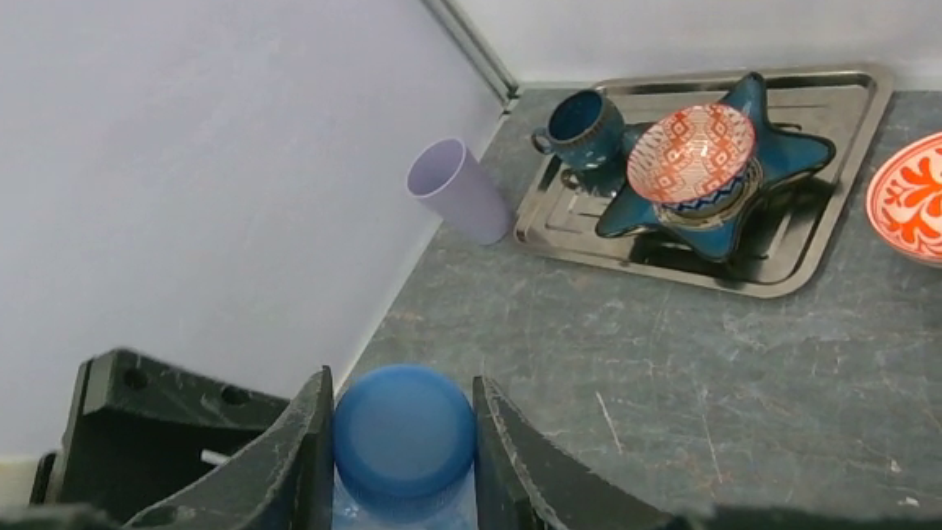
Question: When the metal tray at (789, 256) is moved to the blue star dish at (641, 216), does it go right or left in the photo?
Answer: left

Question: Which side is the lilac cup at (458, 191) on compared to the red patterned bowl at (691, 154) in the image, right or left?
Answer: left

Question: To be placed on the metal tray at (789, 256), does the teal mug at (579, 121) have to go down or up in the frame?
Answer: down

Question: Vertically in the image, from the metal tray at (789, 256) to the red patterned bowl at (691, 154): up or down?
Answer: up

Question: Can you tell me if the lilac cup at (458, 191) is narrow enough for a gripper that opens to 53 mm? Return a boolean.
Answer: false

